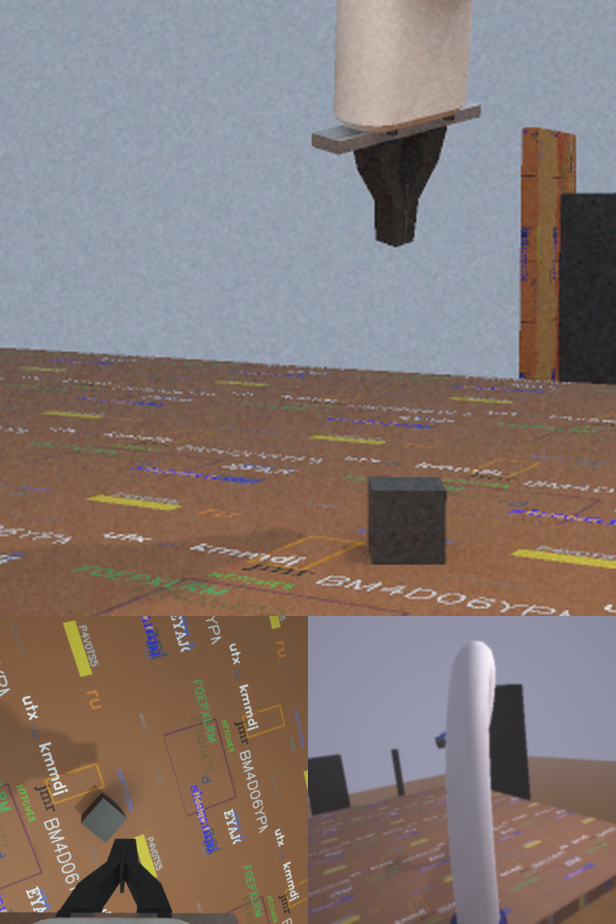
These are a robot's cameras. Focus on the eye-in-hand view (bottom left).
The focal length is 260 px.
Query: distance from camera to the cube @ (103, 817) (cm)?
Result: 23.5
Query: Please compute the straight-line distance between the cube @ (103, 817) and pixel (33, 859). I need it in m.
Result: 0.087
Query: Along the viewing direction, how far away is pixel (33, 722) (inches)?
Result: 9.5
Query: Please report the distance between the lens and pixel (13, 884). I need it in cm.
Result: 24.7
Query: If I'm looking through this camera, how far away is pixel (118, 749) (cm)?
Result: 26.5
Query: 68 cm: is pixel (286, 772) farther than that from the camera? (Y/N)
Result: N
